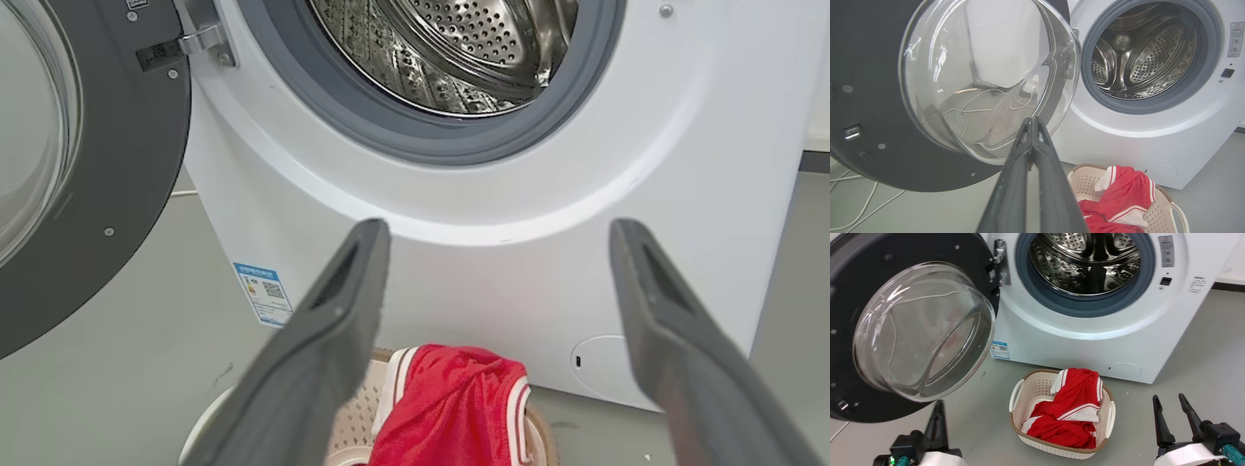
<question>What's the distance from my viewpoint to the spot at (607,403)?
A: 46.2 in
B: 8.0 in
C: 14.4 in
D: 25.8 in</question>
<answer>D</answer>
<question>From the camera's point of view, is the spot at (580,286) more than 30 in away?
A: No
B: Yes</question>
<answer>A</answer>
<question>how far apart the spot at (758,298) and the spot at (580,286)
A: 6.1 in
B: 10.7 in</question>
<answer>A</answer>
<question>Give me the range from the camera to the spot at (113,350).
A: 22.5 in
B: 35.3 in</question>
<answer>B</answer>
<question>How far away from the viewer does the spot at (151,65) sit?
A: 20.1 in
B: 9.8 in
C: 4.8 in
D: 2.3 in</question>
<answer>A</answer>
